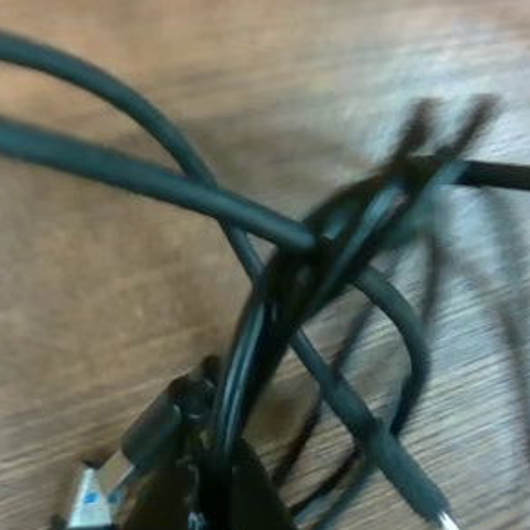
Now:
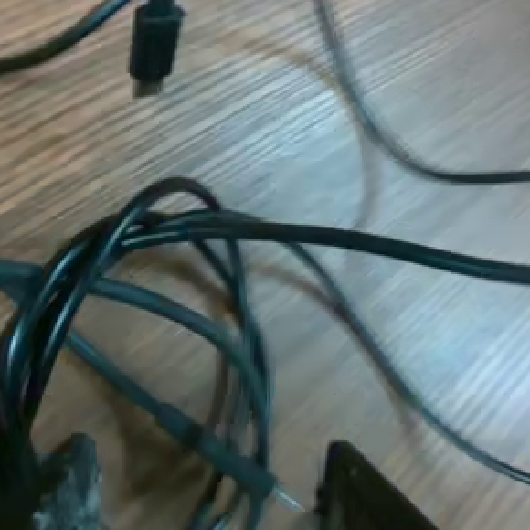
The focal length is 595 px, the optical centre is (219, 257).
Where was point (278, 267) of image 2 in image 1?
[477, 267]
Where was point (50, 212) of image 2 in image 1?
[267, 126]
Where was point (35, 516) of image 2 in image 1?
on the gripper
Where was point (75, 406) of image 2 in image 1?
[223, 335]
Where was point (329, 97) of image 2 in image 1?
out of view
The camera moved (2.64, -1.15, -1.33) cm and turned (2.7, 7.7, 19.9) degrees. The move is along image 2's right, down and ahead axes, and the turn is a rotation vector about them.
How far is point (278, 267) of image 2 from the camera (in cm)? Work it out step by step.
Same point in image 1: (477, 267)
Lens distortion: small
Without the rotation = (477, 267) rotated by (-2.7, -7.7, -19.9) degrees = (381, 223)
Shift in x = 381 - 278 = 103 px
Pixels from centre = 381 - 219 = 162 px
Depth = (focal length × move right - pixels from centre × move ahead) / shift = (595 × 2.64 - 162 × (-1.33)) / 103 = (1570.8 - (-215.46)) / 103 = 1786.26 / 103 = 17.3 cm
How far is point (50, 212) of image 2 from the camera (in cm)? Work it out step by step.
Same point in image 1: (267, 126)
Lens distortion: small
Without the rotation = (267, 126) rotated by (-2.7, -7.7, -19.9) degrees = (146, 160)
Shift in x = 146 - 50 = 96 px
Pixels from centre = 146 - 219 = -73 px
Depth = (focal length × move right - pixels from centre × move ahead) / shift = (595 × 2.64 - (-73) × (-1.33)) / 96 = (1570.8 - 97.09) / 96 = 1473.71 / 96 = 15.4 cm
